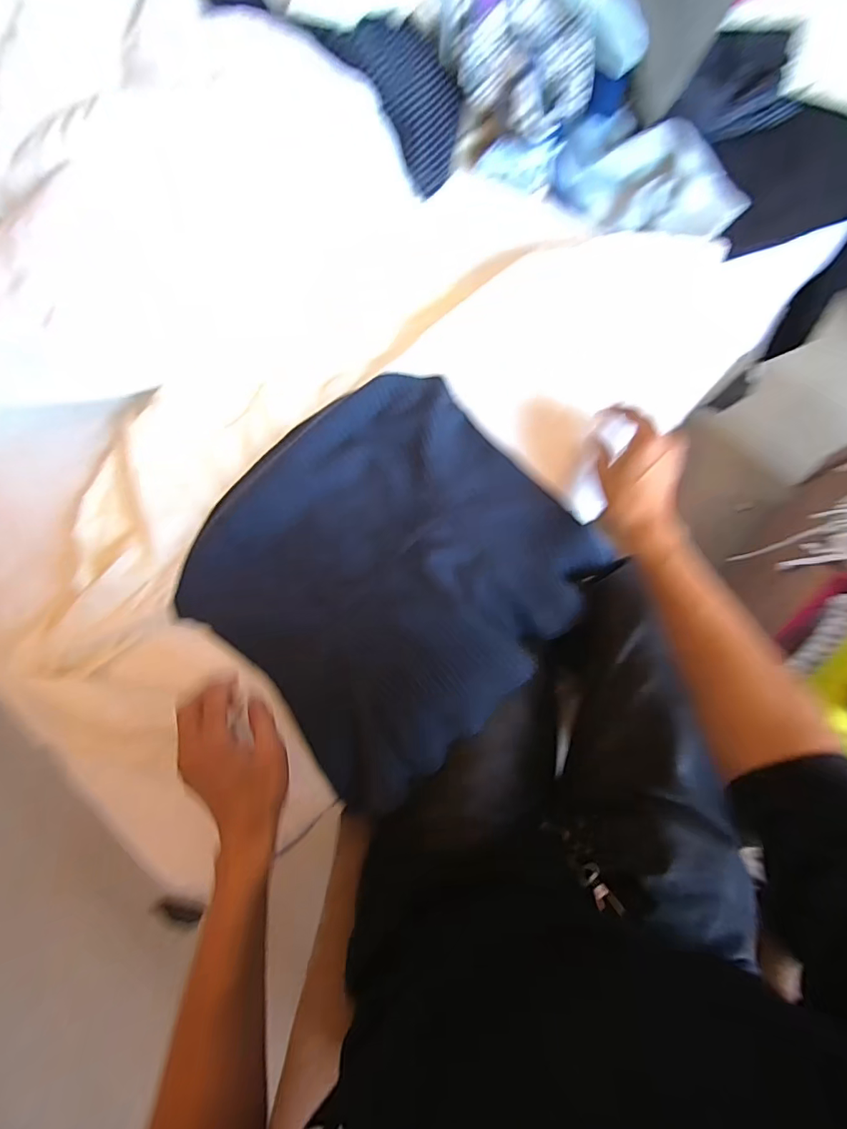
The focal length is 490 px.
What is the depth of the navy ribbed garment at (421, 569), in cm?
53.6
